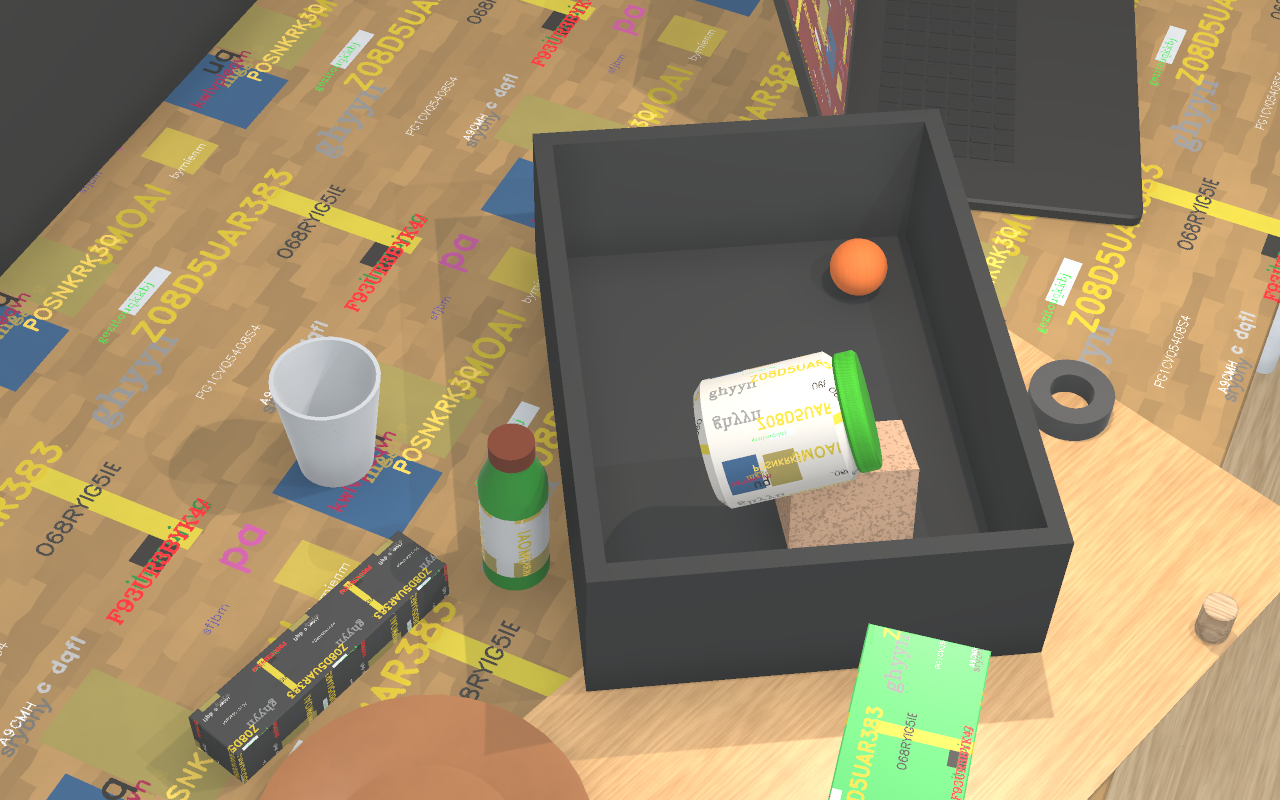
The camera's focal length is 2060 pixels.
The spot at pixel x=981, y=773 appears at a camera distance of 4.2 feet.
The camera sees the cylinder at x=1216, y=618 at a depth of 4.4 feet.
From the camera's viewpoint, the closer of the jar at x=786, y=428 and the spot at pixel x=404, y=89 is the jar at x=786, y=428.
